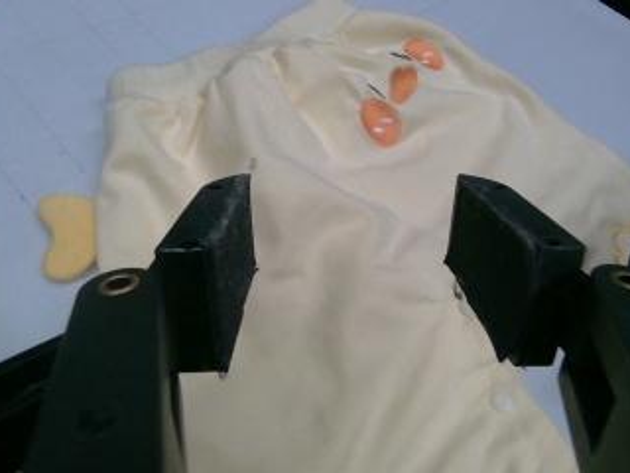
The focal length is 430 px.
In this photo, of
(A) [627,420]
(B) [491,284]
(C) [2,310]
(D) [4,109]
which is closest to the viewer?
(A) [627,420]

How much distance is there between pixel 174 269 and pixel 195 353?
0.060ft

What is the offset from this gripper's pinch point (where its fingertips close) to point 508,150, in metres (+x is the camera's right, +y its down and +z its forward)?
(0.160, -0.070, 0.256)

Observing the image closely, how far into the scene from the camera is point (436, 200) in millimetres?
334

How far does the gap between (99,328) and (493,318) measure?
7.7 cm

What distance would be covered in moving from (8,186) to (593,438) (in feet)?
1.250

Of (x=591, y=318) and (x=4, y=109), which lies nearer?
(x=591, y=318)

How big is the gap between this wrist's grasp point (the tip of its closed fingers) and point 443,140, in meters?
0.285

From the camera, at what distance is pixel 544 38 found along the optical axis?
17.45 inches

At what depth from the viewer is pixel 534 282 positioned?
77 mm

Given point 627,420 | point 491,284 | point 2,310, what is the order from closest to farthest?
point 627,420 → point 491,284 → point 2,310

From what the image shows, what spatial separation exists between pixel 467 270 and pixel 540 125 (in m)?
0.341

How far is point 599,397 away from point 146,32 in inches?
18.17

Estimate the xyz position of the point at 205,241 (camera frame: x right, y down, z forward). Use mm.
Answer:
(-20, 1, 80)

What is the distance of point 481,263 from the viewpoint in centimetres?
9.6

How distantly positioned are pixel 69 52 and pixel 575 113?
18.59 inches

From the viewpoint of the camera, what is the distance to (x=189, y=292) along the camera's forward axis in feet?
0.264

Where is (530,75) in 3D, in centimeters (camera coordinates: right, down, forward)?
(21.3, -15.9, 41.3)

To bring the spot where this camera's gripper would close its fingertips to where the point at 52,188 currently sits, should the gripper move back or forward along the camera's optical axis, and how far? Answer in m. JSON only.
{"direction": "forward", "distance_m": 0.219}

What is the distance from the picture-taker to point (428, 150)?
1.167 ft

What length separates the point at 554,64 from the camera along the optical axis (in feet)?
1.396

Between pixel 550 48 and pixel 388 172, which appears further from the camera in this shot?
pixel 550 48

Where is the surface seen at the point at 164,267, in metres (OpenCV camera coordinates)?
(-0.027, 0.006, 0.079)

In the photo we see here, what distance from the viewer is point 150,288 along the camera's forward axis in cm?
7.5

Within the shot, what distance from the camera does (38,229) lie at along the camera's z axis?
310 mm

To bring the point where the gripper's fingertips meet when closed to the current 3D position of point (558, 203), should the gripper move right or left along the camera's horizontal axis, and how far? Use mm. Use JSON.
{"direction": "right", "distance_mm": 189}

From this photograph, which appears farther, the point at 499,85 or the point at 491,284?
the point at 499,85
